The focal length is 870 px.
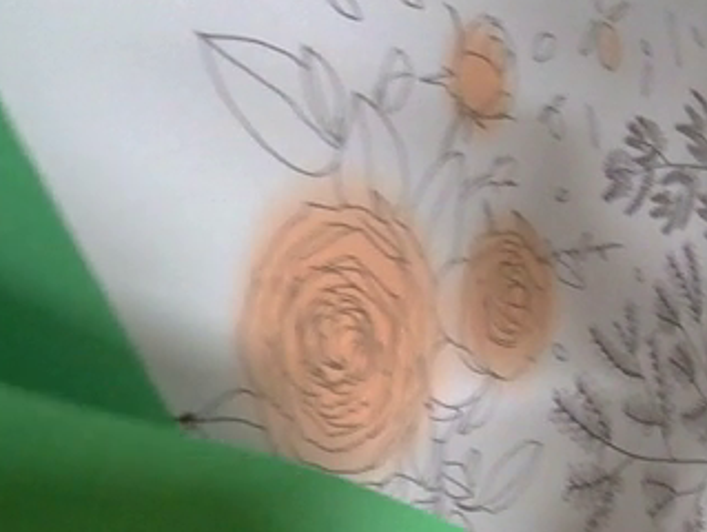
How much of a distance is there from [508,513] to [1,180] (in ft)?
0.350

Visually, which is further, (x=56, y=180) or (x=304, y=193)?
(x=304, y=193)

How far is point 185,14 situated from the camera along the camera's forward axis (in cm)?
10.6

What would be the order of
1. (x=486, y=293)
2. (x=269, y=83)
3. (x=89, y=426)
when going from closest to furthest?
1. (x=89, y=426)
2. (x=269, y=83)
3. (x=486, y=293)

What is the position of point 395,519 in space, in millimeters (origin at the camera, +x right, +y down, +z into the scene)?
(5, 29, 95)

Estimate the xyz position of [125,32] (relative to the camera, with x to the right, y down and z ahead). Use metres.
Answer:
(-0.026, -0.026, 0.099)

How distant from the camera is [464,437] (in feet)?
0.468

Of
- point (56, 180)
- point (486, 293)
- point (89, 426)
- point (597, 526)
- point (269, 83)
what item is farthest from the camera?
point (597, 526)

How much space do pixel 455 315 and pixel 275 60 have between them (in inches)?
2.01

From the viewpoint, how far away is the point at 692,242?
0.215 m

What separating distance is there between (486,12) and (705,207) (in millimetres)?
99

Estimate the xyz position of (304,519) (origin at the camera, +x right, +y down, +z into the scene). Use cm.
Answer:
(-0.5, 2.5, 8.4)

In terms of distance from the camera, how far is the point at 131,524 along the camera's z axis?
0.231 ft

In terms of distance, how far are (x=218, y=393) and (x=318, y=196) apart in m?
0.031

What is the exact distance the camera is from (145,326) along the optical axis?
0.099 metres

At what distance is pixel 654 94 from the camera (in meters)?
0.201

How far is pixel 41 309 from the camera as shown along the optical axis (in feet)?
0.269

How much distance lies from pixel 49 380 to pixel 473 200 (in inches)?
3.32

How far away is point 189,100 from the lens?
10.5 centimetres

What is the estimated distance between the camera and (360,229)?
127 millimetres

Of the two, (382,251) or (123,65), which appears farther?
(382,251)

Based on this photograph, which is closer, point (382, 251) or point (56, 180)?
point (56, 180)

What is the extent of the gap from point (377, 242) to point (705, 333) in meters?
0.127
